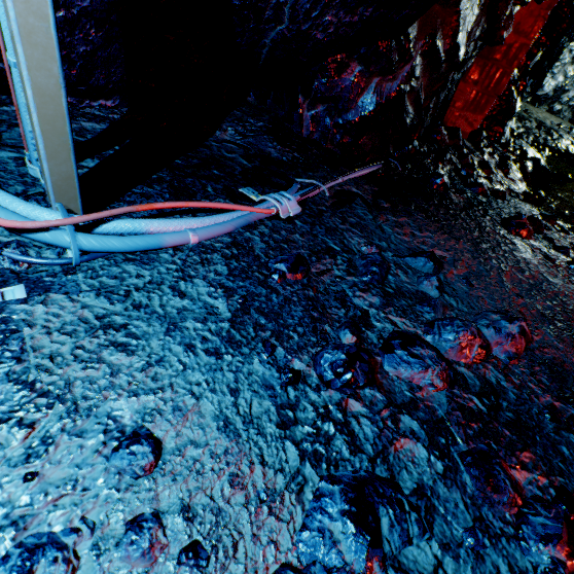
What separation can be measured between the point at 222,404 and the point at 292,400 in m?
0.26

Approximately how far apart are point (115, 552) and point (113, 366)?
525 mm

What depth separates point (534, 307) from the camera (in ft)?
7.13

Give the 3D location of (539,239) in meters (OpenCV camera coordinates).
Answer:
(2.48, -0.47, 3.17)

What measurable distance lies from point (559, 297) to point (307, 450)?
2346 millimetres

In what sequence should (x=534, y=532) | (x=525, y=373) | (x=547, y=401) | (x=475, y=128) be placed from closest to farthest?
(x=534, y=532) < (x=547, y=401) < (x=525, y=373) < (x=475, y=128)

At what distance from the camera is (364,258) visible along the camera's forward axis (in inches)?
77.4

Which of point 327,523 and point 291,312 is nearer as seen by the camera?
point 327,523

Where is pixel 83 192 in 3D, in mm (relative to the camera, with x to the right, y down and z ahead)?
(-1061, -491, 1759)

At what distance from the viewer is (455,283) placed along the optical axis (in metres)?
2.14

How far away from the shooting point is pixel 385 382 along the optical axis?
1387mm

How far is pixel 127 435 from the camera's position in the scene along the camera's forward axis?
99 cm

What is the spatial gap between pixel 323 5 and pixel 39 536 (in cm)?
278

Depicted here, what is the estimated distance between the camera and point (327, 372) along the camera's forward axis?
4.21 ft

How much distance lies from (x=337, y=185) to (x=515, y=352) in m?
1.75

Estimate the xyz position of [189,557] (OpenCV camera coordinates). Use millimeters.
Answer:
(-239, 666, 809)

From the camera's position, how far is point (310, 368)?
1.34m

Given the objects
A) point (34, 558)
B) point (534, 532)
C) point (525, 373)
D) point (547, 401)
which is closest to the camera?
point (34, 558)

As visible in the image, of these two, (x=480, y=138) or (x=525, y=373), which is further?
(x=480, y=138)

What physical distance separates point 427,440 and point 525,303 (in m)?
1.49

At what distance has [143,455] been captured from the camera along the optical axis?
938 mm

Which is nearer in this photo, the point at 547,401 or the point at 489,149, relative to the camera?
the point at 547,401

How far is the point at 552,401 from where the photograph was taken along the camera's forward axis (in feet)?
5.20
